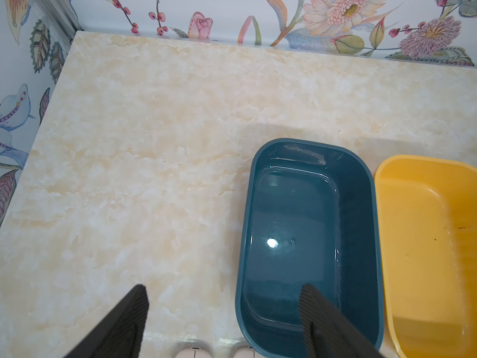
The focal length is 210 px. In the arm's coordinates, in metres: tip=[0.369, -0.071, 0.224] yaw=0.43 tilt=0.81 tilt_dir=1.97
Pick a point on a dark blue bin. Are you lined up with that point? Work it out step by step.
Dark blue bin: pixel (310, 235)
Going straight down, the gripper lands at: (220, 270)
Offset right in the picture ~ 0.136 m
Offset up in the picture ~ 0.047 m
Picture right, in the arm's axes = (cos(yaw), sin(yaw)) = (cos(0.43), sin(0.43)) = (0.909, 0.417)
Picture up, in the arm's axes = (-sin(yaw), cos(yaw)) = (-0.417, 0.909)
Move = offset right * picture right + offset up * picture up = 0.136 * (0.909, 0.417) + 0.047 * (-0.417, 0.909) = (0.104, 0.099) m
Goal = tip + move = (0.369, -0.071) + (0.104, 0.099) = (0.473, 0.028) m
Length of the move = sqrt(0.104**2 + 0.099**2) = 0.144 m
Lined up (within 0.02 m)? 0.144 >= 0.02, so no
